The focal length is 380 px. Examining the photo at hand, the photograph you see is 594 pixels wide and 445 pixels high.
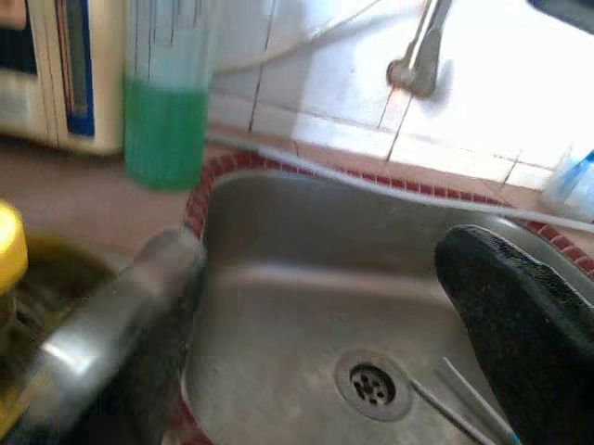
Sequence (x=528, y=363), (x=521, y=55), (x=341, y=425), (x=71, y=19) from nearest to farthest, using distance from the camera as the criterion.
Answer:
(x=528, y=363)
(x=71, y=19)
(x=341, y=425)
(x=521, y=55)

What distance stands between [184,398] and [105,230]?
5.09 inches

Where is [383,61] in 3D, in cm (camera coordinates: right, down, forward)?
(10.1, -19.1, 44.0)

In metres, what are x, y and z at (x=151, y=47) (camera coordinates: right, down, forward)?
(-0.093, -0.110, 0.234)

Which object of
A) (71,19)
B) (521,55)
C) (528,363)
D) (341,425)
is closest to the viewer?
(528,363)

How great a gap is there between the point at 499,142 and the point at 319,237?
0.980 feet

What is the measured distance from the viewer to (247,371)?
357 millimetres

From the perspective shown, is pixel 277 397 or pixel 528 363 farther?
pixel 277 397

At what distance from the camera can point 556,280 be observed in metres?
0.07

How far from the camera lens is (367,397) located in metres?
0.37

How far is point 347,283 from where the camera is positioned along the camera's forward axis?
487 mm

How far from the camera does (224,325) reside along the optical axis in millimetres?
387

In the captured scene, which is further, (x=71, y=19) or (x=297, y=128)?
(x=297, y=128)

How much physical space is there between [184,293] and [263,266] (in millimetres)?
379

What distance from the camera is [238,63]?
16.41 inches

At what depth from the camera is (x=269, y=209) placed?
416 mm

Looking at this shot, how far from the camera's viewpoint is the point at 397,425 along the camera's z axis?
0.36 m

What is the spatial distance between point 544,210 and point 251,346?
408 mm

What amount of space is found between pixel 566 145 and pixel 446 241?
22.64 inches

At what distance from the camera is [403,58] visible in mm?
424

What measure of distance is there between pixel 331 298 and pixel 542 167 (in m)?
0.38

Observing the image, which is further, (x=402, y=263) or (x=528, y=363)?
(x=402, y=263)

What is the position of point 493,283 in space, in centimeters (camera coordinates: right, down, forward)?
(4.2, 1.3, 7.9)
